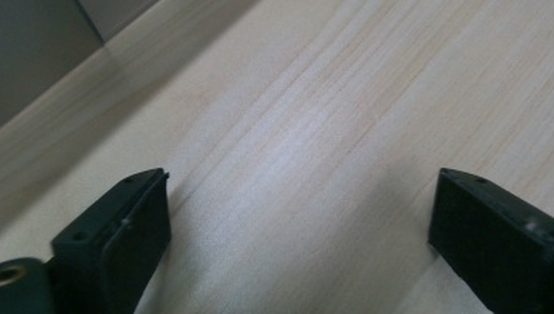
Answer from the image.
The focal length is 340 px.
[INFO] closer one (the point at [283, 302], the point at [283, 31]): point at [283, 302]
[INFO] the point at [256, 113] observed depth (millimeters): 116
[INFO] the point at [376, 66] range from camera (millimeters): 125
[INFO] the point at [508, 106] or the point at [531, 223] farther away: point at [508, 106]
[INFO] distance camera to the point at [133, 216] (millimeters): 70
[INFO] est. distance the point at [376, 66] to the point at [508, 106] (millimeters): 48
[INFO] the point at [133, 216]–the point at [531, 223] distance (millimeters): 78
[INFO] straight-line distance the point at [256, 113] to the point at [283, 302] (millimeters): 61
